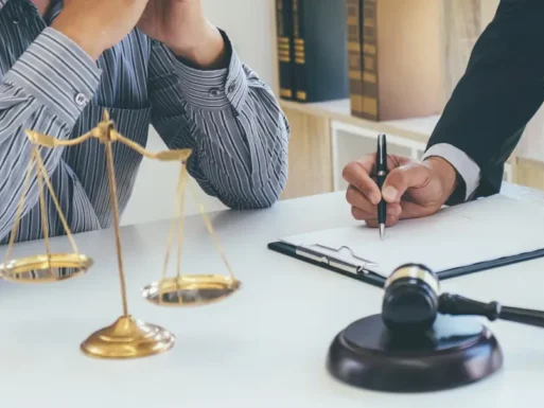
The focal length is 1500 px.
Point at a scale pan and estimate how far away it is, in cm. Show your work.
Position in the image: (190, 290)
Edge pixels: (141, 294), (241, 285)
Span in the image = √((241 − 141)² + (294 − 285)²) = 100 px
True span ≈ 9.0 cm
Distance = focal length × true span / span in the image = 1500 × 9.0 / 100 = 135.0 cm
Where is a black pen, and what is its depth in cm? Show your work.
Position in the image: (381, 180)
Edge pixels: (381, 134), (381, 238)
Span in the image = 238 − 134 = 104 px
True span ≈ 12.4 cm
Distance = focal length × true span / span in the image = 1500 × 12.4 / 104 = 178.8 cm
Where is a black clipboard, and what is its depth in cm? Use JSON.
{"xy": [445, 273], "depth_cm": 152.2}
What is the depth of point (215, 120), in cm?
188.5
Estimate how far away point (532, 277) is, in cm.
152.9
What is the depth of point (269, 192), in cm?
188.9
